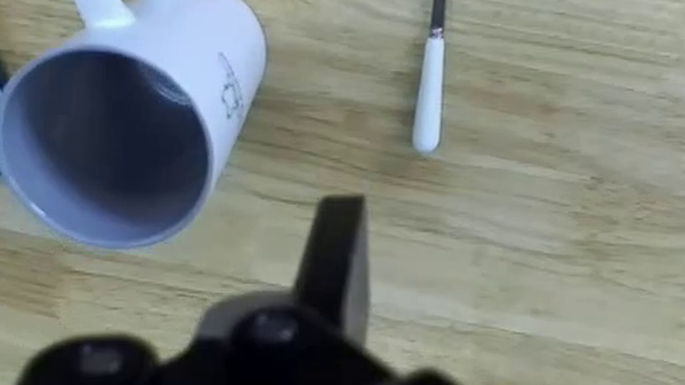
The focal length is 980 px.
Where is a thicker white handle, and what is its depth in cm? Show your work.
Position in the image: (426, 120)
Opposite edges: (425, 153), (433, 34)
Size in pixels = sqrt((433 - 425)^2 + (153 - 34)^2) = 119 px
True size ≈ 6.1 cm
Distance from the camera = focal length * true size / size in pixels = 980 * 6.1 / 119 = 50.2 cm
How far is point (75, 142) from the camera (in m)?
0.412
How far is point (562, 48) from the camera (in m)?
0.479
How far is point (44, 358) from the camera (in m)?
0.109
